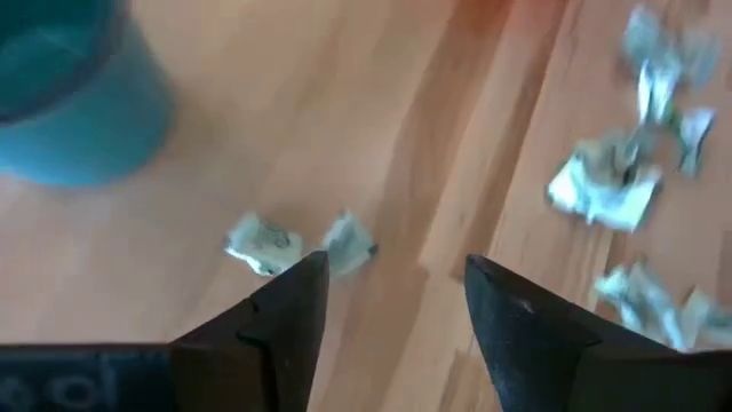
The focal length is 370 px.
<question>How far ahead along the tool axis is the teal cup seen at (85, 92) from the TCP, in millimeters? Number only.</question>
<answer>47</answer>
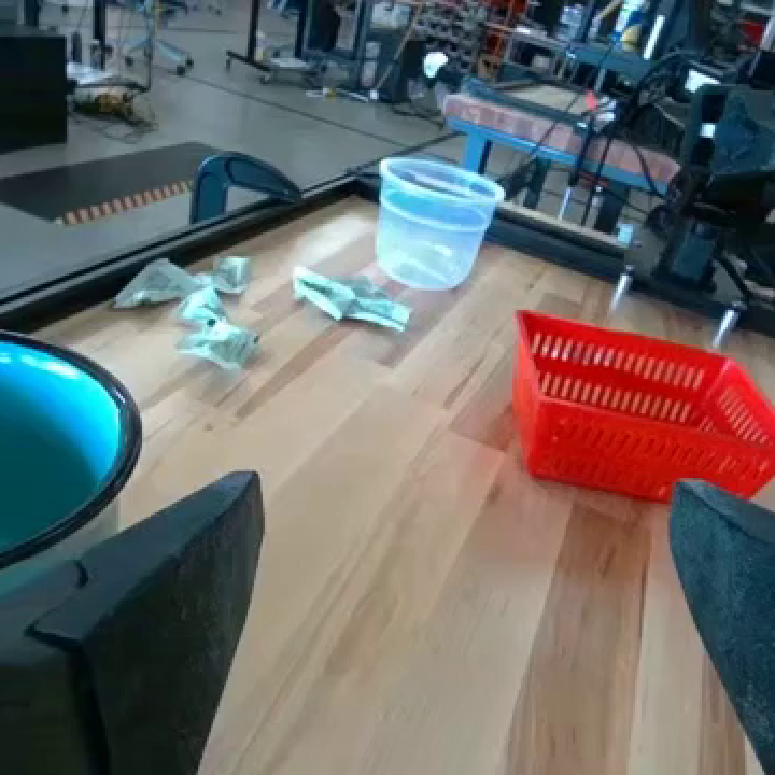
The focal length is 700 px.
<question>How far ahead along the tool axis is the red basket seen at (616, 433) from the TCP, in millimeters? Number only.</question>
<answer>241</answer>
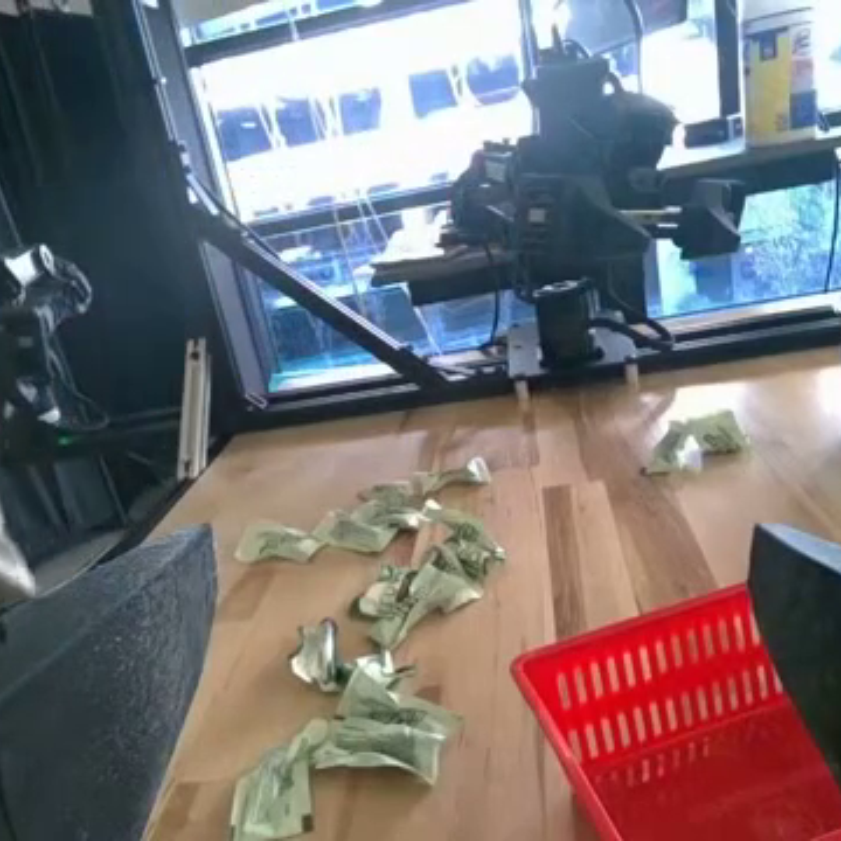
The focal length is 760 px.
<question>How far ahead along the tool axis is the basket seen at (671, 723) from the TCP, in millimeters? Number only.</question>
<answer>152</answer>
